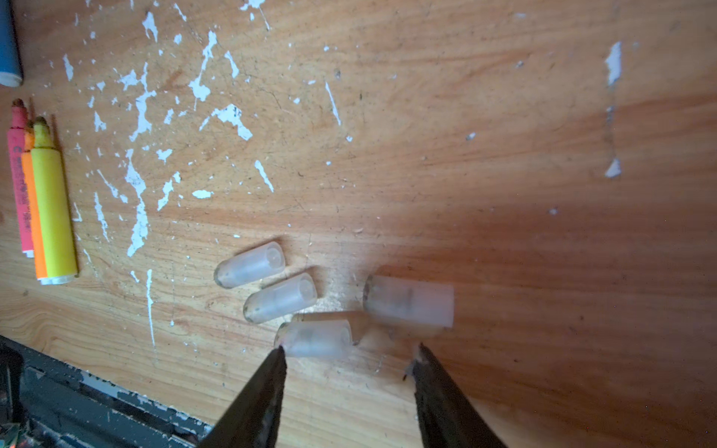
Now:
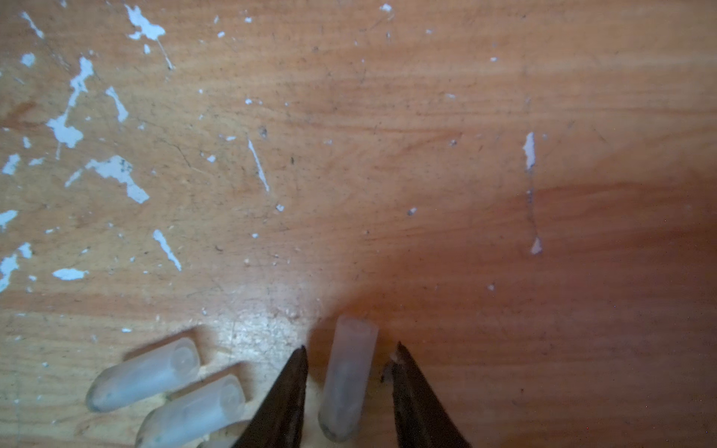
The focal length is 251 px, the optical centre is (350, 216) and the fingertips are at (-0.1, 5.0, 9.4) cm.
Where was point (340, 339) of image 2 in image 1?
[395, 252]
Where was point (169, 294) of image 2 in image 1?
[264, 210]
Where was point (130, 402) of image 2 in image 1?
[240, 282]
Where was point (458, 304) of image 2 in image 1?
[514, 227]
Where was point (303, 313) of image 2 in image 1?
[365, 229]
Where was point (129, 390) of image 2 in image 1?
[240, 272]
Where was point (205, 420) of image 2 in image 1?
[289, 300]
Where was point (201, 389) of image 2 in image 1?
[286, 281]
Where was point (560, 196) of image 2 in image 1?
[651, 112]
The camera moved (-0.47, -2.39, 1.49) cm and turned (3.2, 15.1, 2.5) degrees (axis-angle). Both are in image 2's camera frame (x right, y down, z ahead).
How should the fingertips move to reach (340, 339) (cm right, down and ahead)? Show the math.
Match in image 1: (395, 252)
Lens distortion: small
With the camera's turn undone = (395, 252) rotated by (-3.2, -15.1, -2.5) degrees = (330, 265)
Parallax in y = 265 - 339 = -74 px
Pixels from centre = 265 - 216 = 49 px
Depth = (focal length * move down - pixels from centre * move ahead) / parallax = (251 * (-2.39) - 49 * 1.49) / (-74) = (-599.89 - 73.01) / (-74) = -672.9 / (-74) = 9.1 cm
Right of the camera ≈ -0.4 cm
Down from the camera ≈ 4.2 cm
Offset = (right, down, depth) - fingertips = (-0.4, 4.2, 9.1) - (-0.1, 5.0, 9.4) = (-0.3, -0.8, -0.3) cm
Between the fingers? yes
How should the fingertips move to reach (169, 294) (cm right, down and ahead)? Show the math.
Match in image 1: (264, 210)
Lens distortion: small
With the camera's turn undone = (264, 210) rotated by (-3.2, -15.1, -2.5) degrees = (181, 230)
Parallax in y = 230 - 294 = -64 px
Pixels from centre = 230 - 216 = 14 px
Depth = (focal length * move down - pixels from centre * move ahead) / parallax = (251 * (-2.39) - 14 * 1.49) / (-64) = (-599.89 - 20.86) / (-64) = -620.75 / (-64) = 9.7 cm
Right of the camera ≈ -7.0 cm
Down from the camera ≈ 2.8 cm
Offset = (right, down, depth) - fingertips = (-7.0, 2.8, 9.7) - (-0.1, 5.0, 9.4) = (-6.9, -2.2, 0.3) cm
Between the fingers? no
